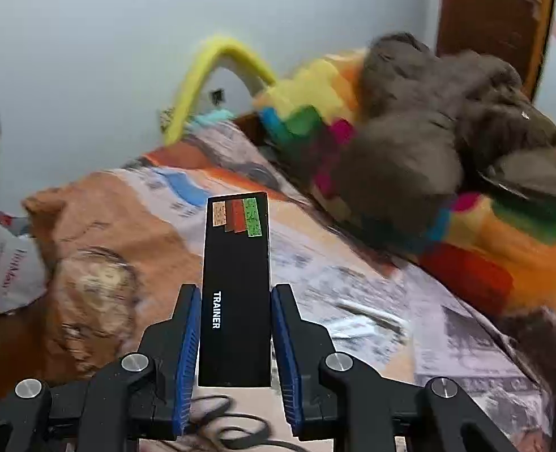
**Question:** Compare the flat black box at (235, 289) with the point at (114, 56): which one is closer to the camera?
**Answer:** flat black box at (235, 289)

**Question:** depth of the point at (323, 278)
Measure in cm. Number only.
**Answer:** 48.5

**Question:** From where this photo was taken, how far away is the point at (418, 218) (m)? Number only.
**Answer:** 0.457

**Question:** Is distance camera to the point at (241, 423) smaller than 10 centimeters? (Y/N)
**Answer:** N

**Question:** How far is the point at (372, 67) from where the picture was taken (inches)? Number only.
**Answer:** 26.8

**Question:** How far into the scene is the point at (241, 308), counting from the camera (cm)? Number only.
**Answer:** 11.6

